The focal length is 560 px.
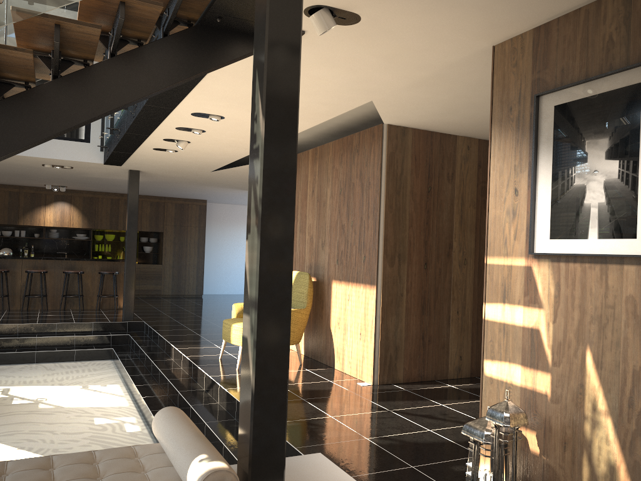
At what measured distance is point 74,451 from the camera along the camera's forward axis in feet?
16.5

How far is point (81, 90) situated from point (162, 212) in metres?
12.2

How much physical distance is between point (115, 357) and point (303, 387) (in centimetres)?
450

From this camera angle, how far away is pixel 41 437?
17.6 ft

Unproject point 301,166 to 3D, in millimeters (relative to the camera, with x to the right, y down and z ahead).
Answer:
(-259, -1100, 7525)

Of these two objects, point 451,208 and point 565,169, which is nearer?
point 565,169

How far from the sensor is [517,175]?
10.8 feet

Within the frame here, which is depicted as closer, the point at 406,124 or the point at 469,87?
the point at 469,87

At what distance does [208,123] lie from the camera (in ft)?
19.8

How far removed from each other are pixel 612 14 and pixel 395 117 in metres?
2.77

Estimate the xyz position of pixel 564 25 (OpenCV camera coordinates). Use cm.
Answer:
(134, -122, 304)

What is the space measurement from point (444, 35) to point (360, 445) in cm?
277

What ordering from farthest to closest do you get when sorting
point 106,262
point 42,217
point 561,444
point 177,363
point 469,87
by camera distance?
point 42,217, point 106,262, point 177,363, point 469,87, point 561,444

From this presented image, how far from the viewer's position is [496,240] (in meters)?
3.44

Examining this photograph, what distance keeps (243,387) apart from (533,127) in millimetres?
2140

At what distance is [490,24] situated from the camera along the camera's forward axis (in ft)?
10.5

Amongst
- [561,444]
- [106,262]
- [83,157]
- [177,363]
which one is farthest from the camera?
[106,262]

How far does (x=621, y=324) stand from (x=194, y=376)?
485cm

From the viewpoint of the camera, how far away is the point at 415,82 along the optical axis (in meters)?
4.34

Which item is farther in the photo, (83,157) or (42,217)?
(42,217)

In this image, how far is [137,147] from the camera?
7.56 m

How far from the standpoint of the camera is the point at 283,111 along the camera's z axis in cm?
254

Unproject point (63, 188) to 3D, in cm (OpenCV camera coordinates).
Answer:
(-610, -142, 1318)
